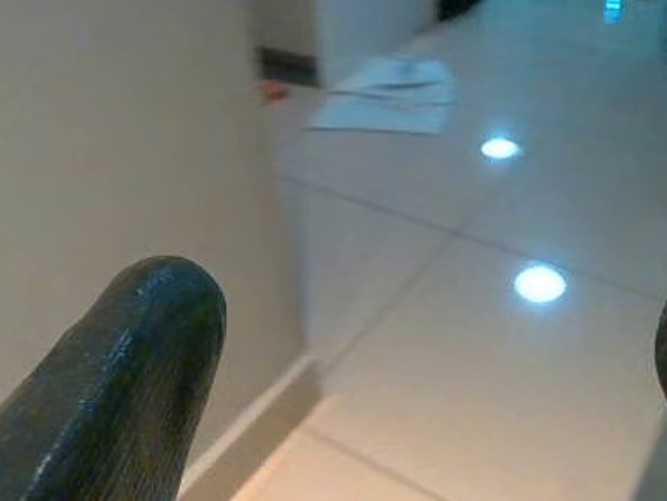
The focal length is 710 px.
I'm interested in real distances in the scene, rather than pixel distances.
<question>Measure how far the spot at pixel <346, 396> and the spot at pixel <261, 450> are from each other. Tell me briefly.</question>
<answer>Roughly 15.9cm.</answer>
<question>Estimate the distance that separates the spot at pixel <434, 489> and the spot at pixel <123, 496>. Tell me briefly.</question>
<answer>Straight line: 91.3cm.</answer>
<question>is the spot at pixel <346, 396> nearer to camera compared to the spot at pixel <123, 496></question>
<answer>no</answer>
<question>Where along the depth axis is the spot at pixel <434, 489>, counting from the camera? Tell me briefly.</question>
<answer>Estimated at 92.1cm.</answer>
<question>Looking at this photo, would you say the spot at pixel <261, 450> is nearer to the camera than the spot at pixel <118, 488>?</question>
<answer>no</answer>
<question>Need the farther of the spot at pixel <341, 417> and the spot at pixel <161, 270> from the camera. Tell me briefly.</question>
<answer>That's the spot at pixel <341, 417>.</answer>
